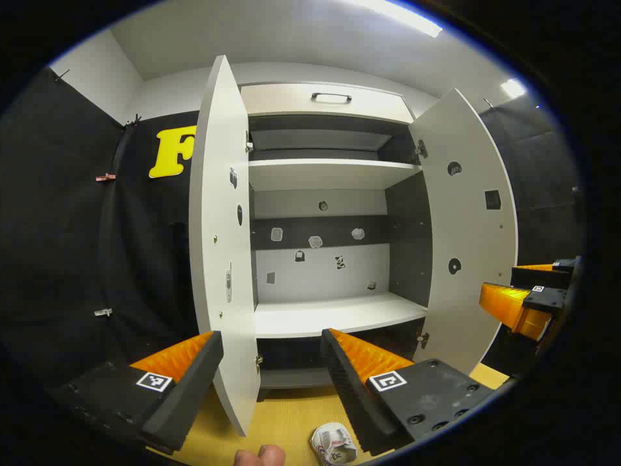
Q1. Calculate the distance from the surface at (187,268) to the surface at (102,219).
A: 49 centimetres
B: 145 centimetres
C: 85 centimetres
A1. A

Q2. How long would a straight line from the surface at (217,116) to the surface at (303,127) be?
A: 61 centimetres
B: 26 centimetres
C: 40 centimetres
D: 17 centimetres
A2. C

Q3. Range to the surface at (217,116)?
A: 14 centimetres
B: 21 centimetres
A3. B

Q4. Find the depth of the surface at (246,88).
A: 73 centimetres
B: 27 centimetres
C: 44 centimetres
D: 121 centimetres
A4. C

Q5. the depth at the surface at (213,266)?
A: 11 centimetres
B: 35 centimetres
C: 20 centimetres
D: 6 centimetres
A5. C

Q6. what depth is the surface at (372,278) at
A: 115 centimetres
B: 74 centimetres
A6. B

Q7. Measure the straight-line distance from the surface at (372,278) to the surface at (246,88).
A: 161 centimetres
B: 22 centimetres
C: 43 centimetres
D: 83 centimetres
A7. D

